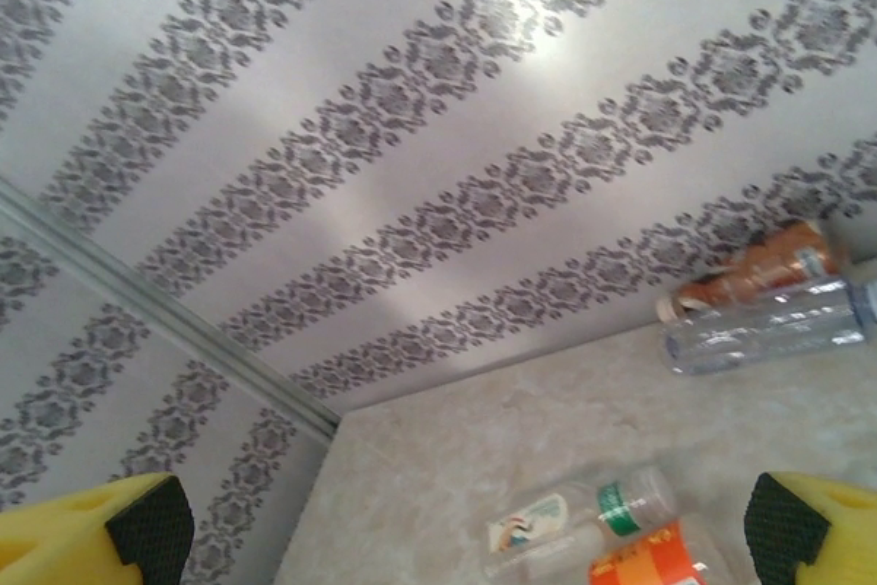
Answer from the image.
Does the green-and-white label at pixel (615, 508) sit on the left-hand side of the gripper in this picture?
no
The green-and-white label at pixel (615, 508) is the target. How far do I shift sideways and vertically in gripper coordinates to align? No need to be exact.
Go 11 centimetres right and 27 centimetres down.
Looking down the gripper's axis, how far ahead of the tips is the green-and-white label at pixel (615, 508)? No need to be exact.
25 centimetres more.
